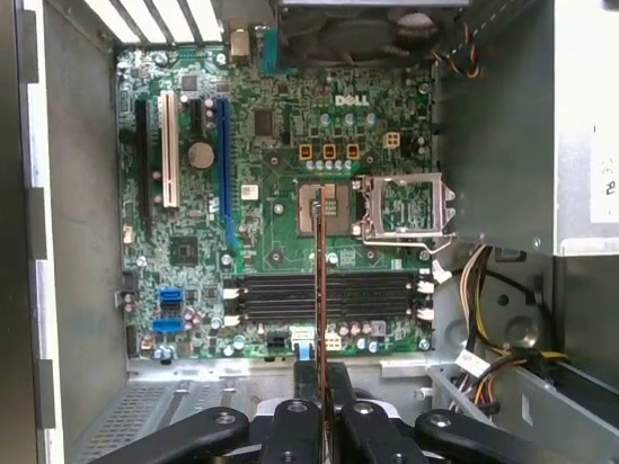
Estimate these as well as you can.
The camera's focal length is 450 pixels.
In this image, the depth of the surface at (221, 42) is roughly 13.2 inches.
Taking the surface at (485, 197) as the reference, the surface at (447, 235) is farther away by 1.8 inches.
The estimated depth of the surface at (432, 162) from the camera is 14.1 inches.
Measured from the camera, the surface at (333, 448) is 4.7 inches away.
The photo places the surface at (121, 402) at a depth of 12.3 inches.
